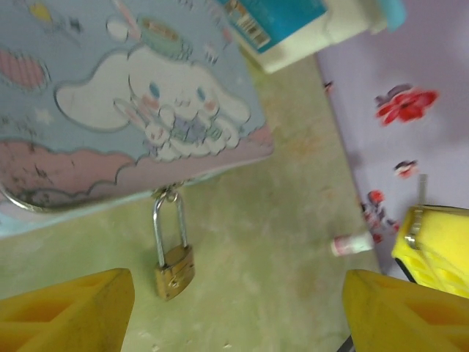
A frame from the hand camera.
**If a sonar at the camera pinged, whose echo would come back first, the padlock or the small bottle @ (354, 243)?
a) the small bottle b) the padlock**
b

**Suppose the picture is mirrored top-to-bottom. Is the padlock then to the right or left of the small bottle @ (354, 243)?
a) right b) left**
b

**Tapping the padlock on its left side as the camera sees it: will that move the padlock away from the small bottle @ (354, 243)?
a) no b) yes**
a

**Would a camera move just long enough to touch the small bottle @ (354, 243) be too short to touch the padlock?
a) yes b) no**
b

